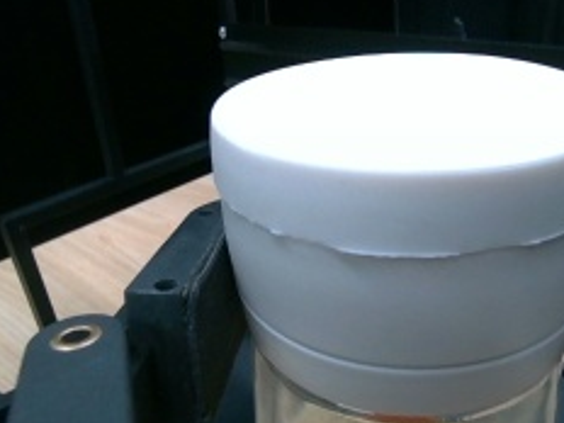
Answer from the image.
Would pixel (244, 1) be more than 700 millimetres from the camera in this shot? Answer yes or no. Yes
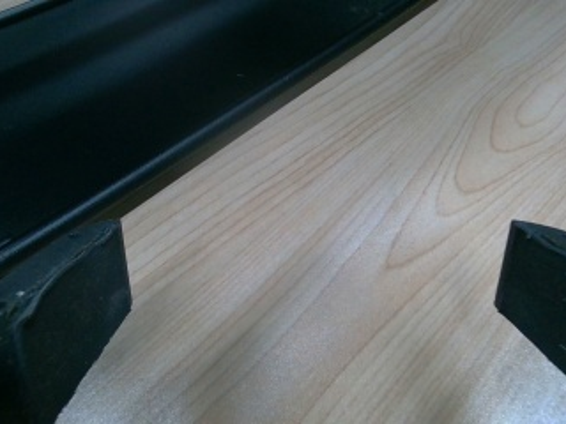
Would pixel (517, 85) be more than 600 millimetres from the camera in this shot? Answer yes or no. No
